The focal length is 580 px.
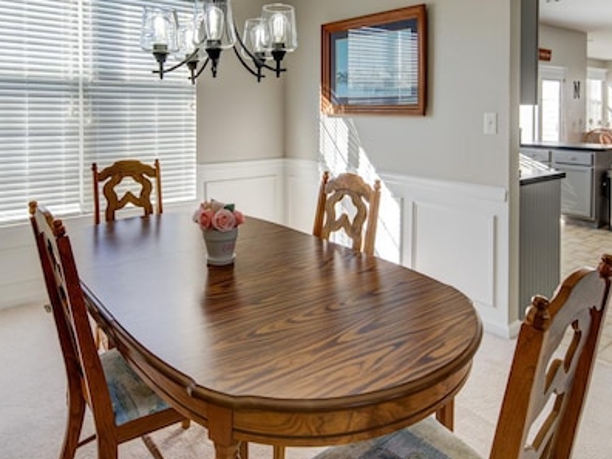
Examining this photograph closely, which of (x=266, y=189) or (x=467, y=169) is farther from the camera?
(x=266, y=189)

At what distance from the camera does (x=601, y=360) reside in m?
3.05

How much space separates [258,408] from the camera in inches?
44.6

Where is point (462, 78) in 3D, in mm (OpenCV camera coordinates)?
(916, -885, 3337)

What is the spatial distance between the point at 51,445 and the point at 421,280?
1.55 m

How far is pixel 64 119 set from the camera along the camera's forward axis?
3786mm

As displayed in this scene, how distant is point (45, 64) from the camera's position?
3.66 metres

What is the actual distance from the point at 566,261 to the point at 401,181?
207cm

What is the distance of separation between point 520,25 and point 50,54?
2854 millimetres

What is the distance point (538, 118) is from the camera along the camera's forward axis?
8.43 metres

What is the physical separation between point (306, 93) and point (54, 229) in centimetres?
333

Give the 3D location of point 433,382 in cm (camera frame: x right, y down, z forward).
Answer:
(27, 32, 122)

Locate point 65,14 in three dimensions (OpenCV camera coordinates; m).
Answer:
(-1.55, -1.39, 3.71)

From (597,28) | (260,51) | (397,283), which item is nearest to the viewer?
(397,283)

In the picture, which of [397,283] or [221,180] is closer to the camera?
[397,283]

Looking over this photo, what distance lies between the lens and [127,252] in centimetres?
225

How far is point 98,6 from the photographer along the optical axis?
3.84 metres

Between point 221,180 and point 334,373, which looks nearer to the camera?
point 334,373

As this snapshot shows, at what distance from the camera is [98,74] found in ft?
12.8

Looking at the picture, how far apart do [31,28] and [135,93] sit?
763mm

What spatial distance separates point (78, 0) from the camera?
3.74 meters

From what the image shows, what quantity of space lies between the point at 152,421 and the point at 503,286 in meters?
2.25

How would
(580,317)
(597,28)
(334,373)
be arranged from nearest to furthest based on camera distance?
(580,317), (334,373), (597,28)
